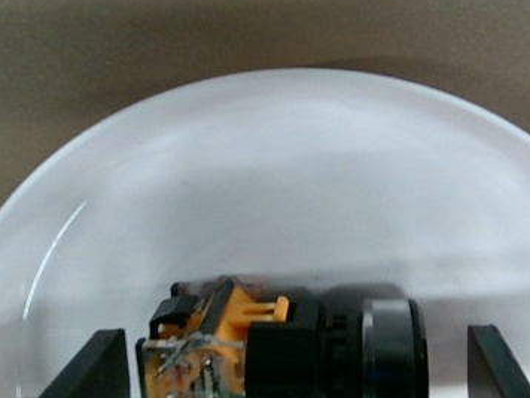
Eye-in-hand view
Query: To center the white plate near (313, 178) on the gripper's axis, what sideways and vertical motion is required, in inches?
Result: Right 0 inches and up 2 inches
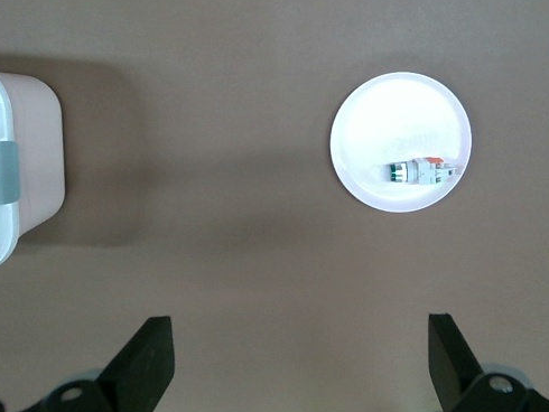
Query: To center the white plate near (400, 118) on the gripper's axis, what sideways and vertical motion is required, in inches?
Result: Right 4 inches and up 3 inches
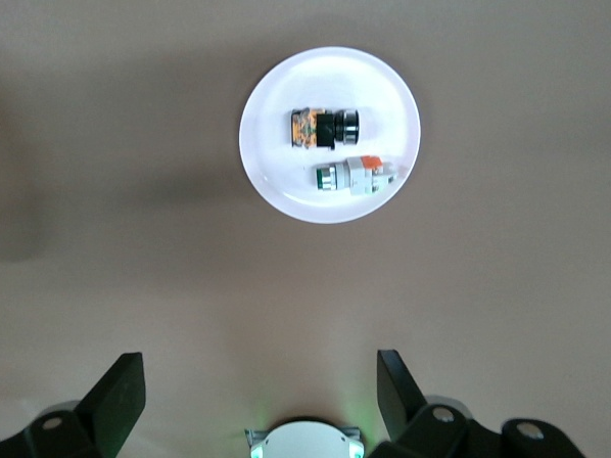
Query: To center the white plate near (335, 79) on the gripper's axis, what sideways and vertical motion is required, in inches?
Result: Right 2 inches and up 7 inches
